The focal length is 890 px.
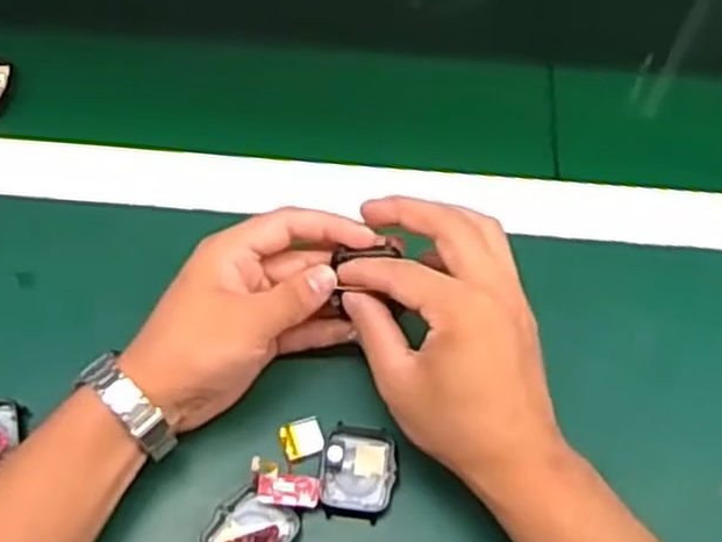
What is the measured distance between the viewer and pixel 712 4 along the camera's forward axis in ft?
3.045

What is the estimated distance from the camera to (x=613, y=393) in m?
0.486

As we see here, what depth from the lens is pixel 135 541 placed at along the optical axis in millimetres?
440

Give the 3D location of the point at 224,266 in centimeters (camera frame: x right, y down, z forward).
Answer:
(-6.6, -0.2, 43.4)

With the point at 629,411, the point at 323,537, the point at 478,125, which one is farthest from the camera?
the point at 478,125

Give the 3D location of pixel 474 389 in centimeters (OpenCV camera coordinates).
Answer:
(4.9, 5.1, 38.9)

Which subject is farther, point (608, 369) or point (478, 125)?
point (478, 125)

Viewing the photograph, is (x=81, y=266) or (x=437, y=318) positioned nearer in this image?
(x=437, y=318)

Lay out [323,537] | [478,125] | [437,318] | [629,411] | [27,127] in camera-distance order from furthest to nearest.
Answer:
[478,125], [27,127], [629,411], [323,537], [437,318]

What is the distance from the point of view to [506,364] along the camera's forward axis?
394mm

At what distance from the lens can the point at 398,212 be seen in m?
0.436

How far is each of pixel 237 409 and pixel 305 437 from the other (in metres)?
0.041

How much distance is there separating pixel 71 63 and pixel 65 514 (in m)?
0.324

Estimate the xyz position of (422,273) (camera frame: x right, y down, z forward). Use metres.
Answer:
(0.028, 0.001, 0.411)

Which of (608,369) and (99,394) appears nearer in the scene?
(99,394)

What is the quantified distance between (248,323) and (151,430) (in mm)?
67

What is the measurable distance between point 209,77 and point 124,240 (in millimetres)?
162

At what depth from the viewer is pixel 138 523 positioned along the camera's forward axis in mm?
444

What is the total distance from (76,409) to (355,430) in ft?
0.461

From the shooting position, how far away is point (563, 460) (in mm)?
398

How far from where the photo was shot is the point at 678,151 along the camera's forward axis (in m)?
0.640

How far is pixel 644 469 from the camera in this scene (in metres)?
0.468

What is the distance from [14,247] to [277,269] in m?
0.163
